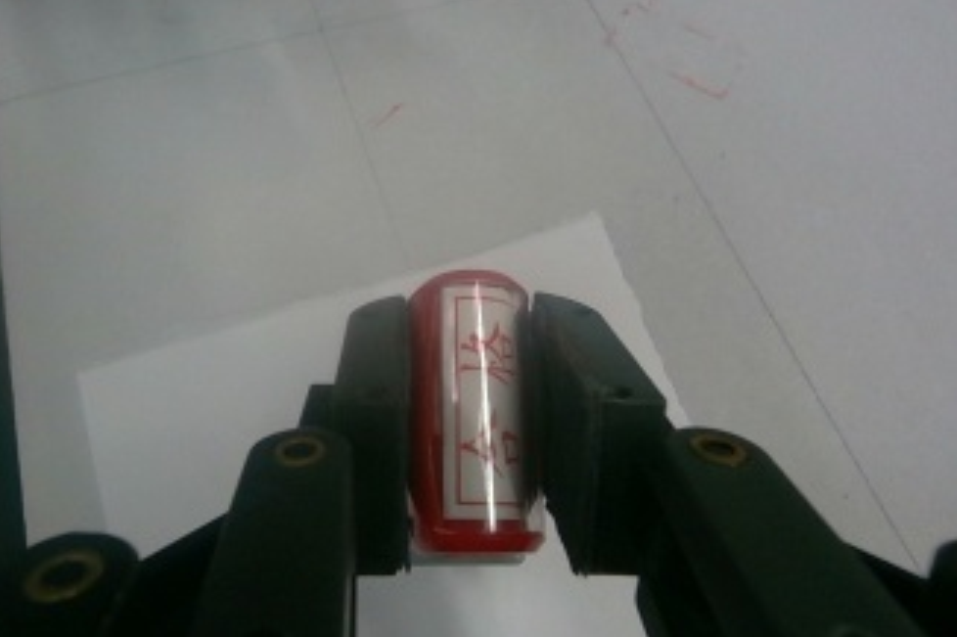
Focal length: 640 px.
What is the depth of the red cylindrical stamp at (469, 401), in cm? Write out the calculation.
Physical size ≈ 4.2 cm
Edges: (461, 271), (480, 555)
Apparent size = sqrt((480 - 461)^2 + (555 - 271)^2) = 285 px
Distance = focal length * physical size / apparent size = 640 * 4.2 / 285 = 9.4 cm
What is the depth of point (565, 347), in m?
0.09
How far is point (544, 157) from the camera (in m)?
0.19
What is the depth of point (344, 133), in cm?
19.4
